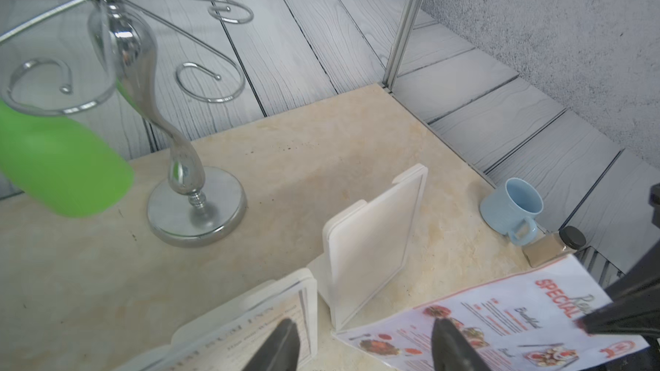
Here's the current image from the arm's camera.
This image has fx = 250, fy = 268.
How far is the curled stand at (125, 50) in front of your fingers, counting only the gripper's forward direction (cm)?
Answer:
19.4cm
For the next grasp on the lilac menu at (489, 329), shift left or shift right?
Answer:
right
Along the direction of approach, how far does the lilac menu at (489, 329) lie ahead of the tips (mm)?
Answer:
50mm
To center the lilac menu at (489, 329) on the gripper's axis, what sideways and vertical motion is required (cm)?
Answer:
9.2cm to the right; 7.3cm down
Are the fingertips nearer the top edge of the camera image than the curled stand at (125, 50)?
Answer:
no
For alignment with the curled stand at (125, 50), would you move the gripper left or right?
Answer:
left
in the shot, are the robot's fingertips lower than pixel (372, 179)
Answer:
yes
